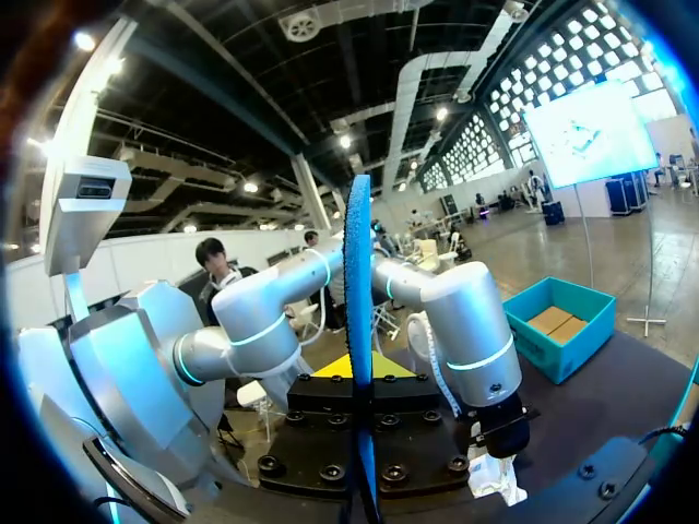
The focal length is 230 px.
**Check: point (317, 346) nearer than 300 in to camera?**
Yes

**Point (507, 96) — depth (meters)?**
Roughly 4.637 m from the viewpoint.

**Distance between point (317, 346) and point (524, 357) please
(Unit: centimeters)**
Looks like 330.6 cm.

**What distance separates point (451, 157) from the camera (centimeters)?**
Roughly 728.4 cm from the viewpoint.

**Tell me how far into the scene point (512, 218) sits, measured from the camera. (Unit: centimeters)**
614.4 cm, roughly.

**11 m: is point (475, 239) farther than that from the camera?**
No

